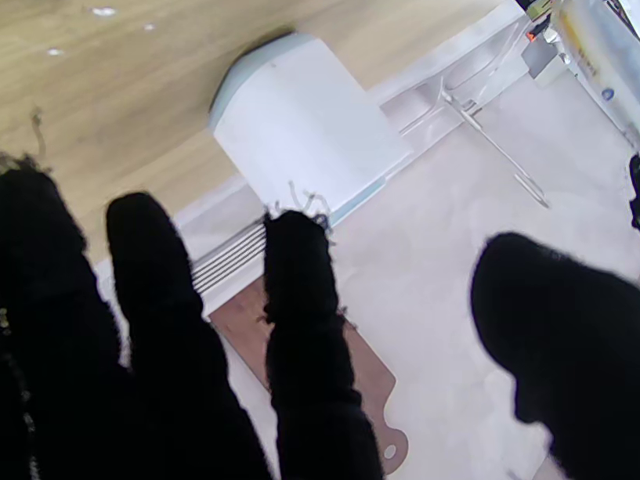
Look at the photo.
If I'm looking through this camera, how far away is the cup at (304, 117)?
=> 27.2 cm.
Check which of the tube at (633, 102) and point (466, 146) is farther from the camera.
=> Point (466, 146).
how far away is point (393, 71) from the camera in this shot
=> 73.4 cm.
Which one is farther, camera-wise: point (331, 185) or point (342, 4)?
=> Point (342, 4).
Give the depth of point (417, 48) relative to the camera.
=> 70.3 cm.
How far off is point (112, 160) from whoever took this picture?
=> 25.8 cm.
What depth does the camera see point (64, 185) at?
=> 23.9 cm.
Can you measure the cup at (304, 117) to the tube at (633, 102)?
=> 22.9 cm.
